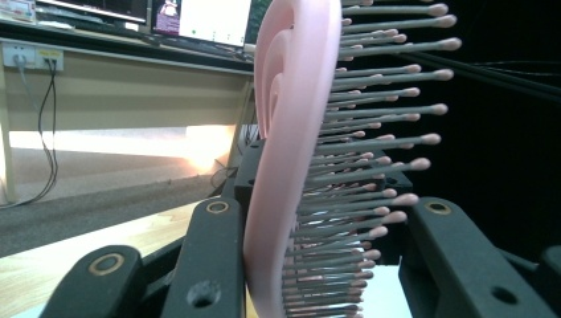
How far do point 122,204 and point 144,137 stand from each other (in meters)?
0.409

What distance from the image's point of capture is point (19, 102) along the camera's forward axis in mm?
1087

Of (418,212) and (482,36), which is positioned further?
(482,36)

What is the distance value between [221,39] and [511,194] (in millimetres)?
1747

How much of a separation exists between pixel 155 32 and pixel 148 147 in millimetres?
651

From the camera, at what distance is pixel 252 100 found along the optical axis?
1.876 metres

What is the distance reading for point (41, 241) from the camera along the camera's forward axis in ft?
3.594

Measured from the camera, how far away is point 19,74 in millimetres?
1052

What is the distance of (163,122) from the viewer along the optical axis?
1.530 m

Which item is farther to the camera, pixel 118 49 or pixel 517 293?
pixel 118 49

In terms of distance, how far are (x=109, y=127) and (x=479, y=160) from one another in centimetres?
156.4

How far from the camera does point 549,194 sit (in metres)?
0.917

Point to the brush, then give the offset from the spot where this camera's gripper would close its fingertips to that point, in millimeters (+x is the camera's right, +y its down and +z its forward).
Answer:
(291, 145), offset (-8, -5, -55)

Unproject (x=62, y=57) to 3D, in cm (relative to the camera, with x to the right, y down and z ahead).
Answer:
(-84.1, -39.2, 110.0)

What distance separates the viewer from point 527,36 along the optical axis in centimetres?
97.6

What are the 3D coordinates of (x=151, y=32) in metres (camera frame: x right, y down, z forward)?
(-0.719, -0.706, 1.592)

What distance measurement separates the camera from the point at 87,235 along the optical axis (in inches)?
15.32

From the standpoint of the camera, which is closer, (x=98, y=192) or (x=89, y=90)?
(x=89, y=90)
